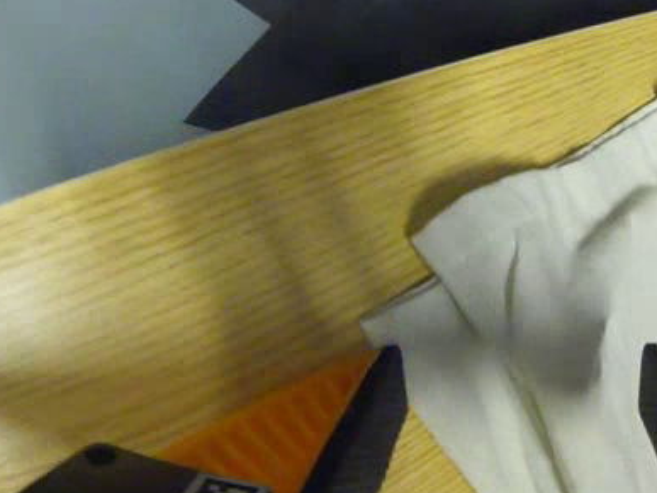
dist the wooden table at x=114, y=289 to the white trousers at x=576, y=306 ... 144 mm
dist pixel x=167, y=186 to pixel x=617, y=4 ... 465 mm
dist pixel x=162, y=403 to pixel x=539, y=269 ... 123 mm
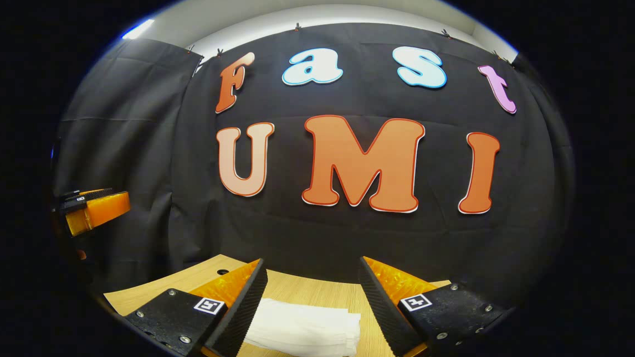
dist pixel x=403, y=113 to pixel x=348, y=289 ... 732 mm
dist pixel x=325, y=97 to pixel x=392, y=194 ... 397 mm
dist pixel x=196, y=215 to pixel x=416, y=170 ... 890 mm
